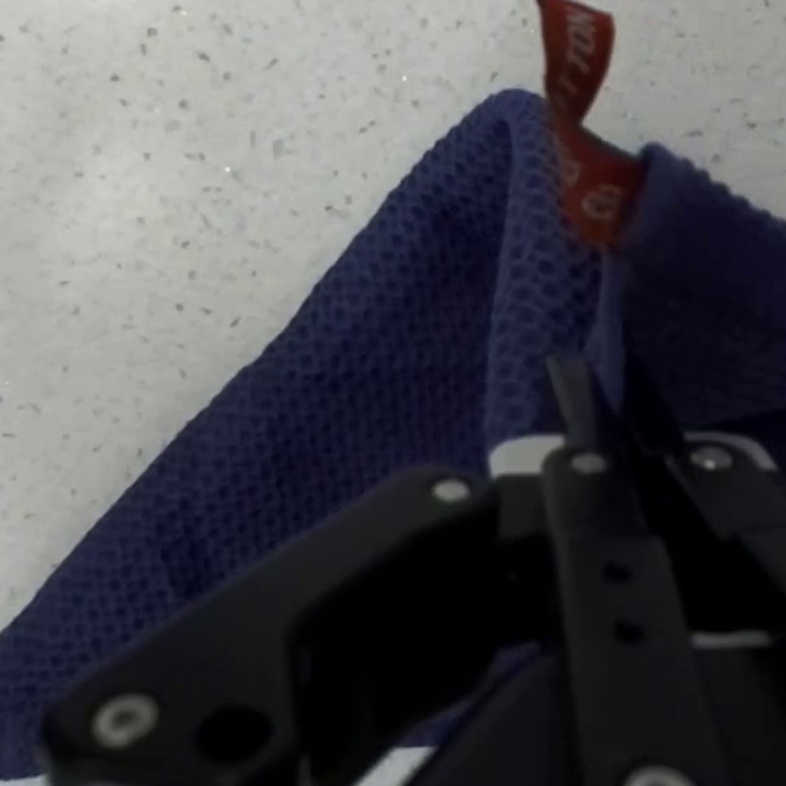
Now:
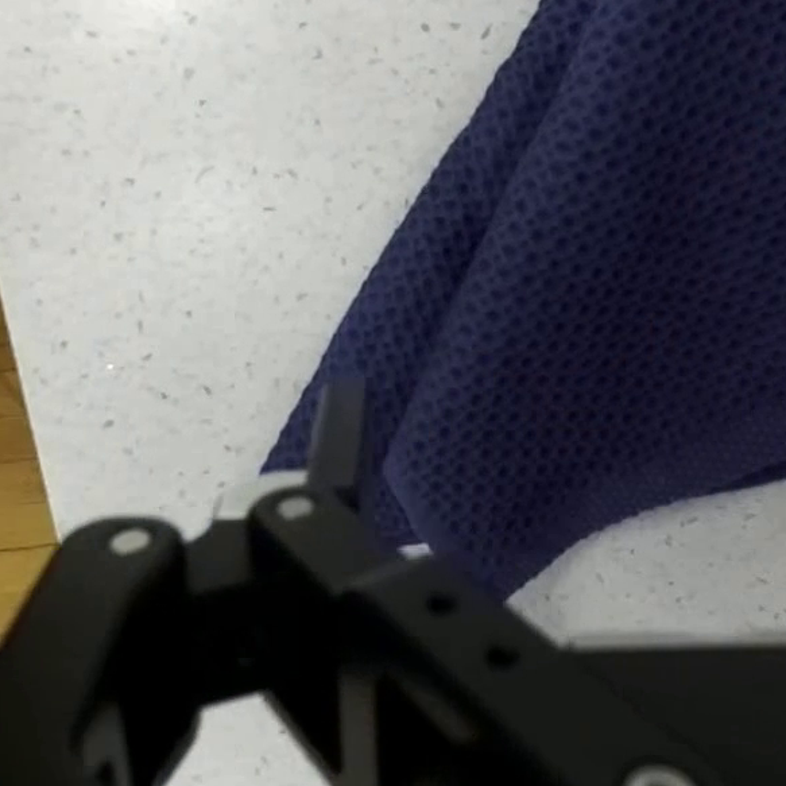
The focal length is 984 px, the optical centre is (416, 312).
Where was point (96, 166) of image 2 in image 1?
out of view
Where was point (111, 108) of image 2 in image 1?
out of view
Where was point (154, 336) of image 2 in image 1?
out of view
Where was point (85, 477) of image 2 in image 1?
out of view
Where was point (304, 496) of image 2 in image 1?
on the gripper
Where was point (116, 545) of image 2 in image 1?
on the gripper
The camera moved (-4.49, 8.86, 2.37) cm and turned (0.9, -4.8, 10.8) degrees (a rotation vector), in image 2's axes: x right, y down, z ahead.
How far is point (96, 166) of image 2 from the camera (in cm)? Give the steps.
Match in image 1: out of view, so can't triangulate
Depth by eye ≈ 27.0 cm
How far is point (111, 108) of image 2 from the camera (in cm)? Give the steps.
Match in image 1: out of view, so can't triangulate
Depth by eye ≈ 26.6 cm
